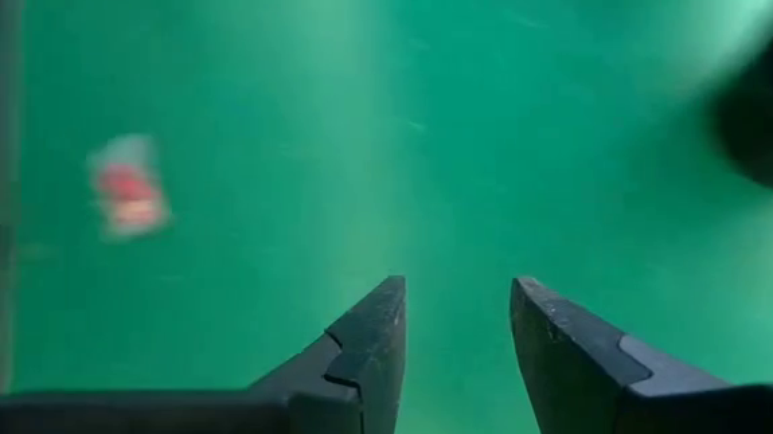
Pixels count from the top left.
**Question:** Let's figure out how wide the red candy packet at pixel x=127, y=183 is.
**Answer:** approximately 4.4 cm

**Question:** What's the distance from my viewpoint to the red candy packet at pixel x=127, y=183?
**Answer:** approximately 31.2 cm

